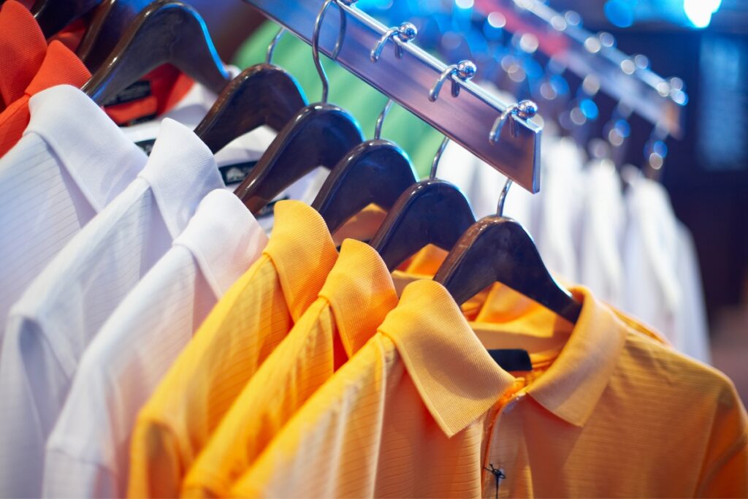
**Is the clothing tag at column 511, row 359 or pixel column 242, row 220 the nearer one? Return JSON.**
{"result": "pixel column 242, row 220"}

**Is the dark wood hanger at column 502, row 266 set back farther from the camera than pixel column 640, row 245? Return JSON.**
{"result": false}

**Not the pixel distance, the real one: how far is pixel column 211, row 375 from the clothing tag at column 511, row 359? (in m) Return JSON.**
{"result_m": 0.472}

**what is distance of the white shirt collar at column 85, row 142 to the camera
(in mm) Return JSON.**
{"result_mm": 1182}

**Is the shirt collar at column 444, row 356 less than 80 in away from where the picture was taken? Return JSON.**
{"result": true}

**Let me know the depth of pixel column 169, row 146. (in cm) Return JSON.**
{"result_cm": 118.7}

